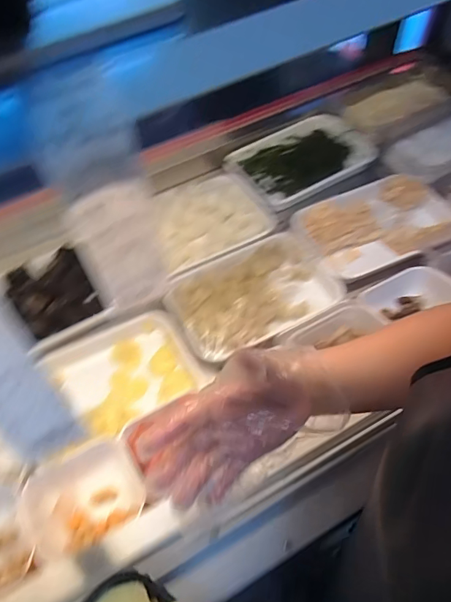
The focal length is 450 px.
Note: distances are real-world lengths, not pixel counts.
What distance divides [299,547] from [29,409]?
0.309 meters

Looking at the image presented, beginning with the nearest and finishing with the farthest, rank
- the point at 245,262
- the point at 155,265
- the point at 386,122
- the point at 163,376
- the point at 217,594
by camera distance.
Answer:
the point at 155,265 < the point at 217,594 < the point at 163,376 < the point at 245,262 < the point at 386,122

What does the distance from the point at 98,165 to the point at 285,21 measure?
15.2 centimetres

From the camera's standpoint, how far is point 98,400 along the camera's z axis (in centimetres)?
79.1

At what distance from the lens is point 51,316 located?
778mm

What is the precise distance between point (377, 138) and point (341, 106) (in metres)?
0.124

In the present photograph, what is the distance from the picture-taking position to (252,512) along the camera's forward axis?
1.493 feet

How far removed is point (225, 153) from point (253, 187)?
0.464ft

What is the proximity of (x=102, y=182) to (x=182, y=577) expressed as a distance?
367 millimetres

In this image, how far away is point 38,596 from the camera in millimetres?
447

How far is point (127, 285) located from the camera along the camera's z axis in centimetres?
35.1

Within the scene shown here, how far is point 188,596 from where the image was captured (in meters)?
0.398

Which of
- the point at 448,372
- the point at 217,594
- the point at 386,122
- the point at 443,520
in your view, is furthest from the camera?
the point at 386,122

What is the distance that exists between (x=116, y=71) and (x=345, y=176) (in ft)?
2.681

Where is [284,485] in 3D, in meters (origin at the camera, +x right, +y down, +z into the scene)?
(0.065, 0.203, 0.471)

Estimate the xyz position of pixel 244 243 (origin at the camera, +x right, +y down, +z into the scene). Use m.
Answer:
(0.034, -0.106, 0.883)

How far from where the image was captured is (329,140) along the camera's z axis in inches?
42.83

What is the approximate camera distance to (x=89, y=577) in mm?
472

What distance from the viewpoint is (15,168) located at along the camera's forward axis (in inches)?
10.38

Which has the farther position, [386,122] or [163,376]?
[386,122]

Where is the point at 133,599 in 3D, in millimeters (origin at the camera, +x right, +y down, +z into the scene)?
(-72, 235, 323)

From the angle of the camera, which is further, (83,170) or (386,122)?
(386,122)

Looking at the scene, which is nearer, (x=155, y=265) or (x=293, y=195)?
(x=155, y=265)
